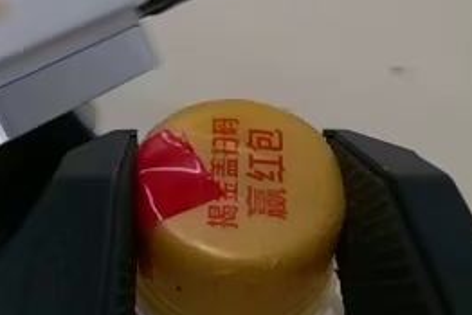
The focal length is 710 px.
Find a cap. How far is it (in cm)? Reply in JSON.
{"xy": [233, 265], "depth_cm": 7.9}
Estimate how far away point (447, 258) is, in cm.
6.8
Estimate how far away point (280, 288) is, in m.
0.081
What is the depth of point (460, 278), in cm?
6.6
